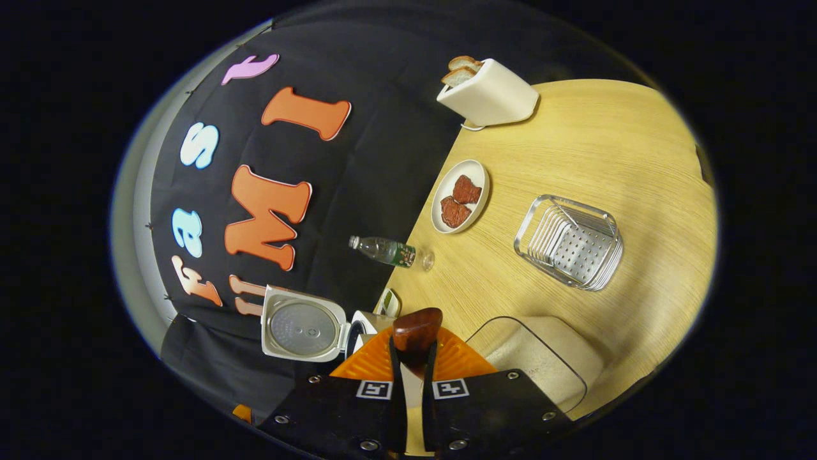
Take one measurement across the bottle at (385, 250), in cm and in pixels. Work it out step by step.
True size ≈ 22.9 cm
Endpoints: (349, 241), (433, 264)
Size in pixels = sqrt((433 - 349)^2 + (264 - 241)^2) = 87 px
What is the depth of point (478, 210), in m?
0.419
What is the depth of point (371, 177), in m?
0.650
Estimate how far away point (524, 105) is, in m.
0.284
